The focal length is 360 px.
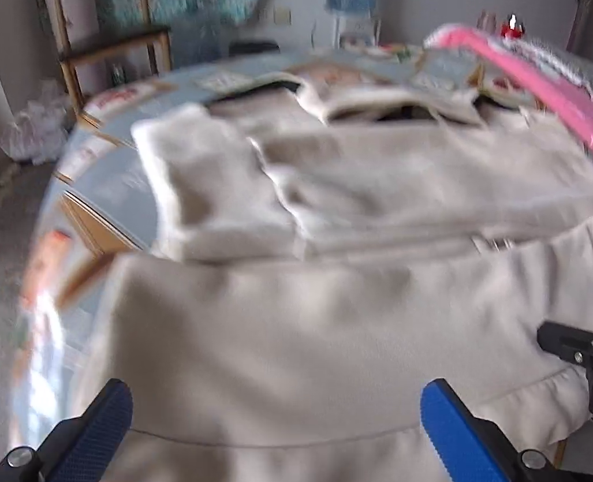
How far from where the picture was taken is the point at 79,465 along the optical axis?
6.2cm

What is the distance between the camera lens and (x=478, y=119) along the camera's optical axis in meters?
0.329

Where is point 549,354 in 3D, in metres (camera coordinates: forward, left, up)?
(0.159, -0.148, -0.059)

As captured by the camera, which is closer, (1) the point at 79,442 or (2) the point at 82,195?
(1) the point at 79,442

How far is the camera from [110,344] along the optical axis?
0.458 ft

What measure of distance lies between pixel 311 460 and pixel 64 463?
10.0cm

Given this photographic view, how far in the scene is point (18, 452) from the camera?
5.3 cm

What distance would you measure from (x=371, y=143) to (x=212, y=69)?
0.315m

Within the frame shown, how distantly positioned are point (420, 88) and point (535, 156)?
21.8 cm

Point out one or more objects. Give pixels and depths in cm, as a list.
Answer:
- large beige zip jacket [330,337]: 16.4 cm
- wooden chair [109,48]: 96.9 cm

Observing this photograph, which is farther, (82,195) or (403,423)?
(82,195)

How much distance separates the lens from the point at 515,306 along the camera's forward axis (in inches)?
6.93

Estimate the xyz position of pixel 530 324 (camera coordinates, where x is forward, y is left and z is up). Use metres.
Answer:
(0.170, -0.138, -0.044)

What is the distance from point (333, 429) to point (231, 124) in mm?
247

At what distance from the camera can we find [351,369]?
15.7 cm

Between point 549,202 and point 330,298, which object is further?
point 549,202

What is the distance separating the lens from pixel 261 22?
168.2 cm

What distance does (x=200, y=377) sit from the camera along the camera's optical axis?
0.145 meters
